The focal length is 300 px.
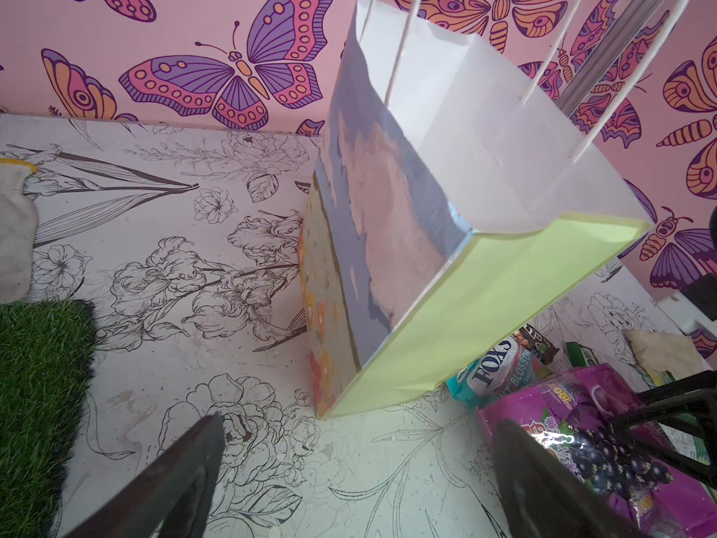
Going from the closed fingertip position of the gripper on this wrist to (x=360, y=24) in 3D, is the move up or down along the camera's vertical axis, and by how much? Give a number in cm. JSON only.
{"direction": "up", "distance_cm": 19.4}

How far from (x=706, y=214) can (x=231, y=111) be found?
34.00 inches

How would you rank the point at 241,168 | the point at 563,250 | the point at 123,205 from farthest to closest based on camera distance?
the point at 241,168, the point at 123,205, the point at 563,250

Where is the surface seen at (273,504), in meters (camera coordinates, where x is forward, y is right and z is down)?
(0.260, -0.072, 0.187)

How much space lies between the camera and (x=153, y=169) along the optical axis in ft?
1.378

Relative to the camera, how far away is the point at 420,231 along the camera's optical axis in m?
0.126

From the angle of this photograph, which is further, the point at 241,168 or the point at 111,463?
the point at 241,168

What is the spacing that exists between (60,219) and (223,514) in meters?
0.348

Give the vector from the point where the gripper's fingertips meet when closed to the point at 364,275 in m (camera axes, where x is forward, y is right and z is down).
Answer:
(0.085, 0.003, -0.046)

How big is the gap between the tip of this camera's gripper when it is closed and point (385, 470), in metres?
0.243

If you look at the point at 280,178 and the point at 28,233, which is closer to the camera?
the point at 28,233

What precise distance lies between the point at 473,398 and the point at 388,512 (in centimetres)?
13.6

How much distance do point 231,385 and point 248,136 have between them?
0.390m

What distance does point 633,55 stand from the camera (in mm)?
610

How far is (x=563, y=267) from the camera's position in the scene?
0.151 metres

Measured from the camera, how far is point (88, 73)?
1.392ft

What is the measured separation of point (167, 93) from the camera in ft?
1.547

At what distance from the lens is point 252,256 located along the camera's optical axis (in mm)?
387

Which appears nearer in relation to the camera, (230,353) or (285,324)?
(230,353)

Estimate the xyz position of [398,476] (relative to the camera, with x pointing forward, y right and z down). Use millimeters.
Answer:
(297, 39, 189)

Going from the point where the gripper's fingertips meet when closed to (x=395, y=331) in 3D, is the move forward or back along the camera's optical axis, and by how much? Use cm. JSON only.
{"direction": "forward", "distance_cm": 6.0}

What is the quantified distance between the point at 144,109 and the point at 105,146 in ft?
0.327

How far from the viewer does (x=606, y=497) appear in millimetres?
248

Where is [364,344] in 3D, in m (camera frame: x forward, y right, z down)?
(0.187, 0.003, 0.043)

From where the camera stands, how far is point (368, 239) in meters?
0.172

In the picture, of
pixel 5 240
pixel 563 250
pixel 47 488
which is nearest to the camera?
pixel 563 250

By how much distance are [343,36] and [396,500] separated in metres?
0.592
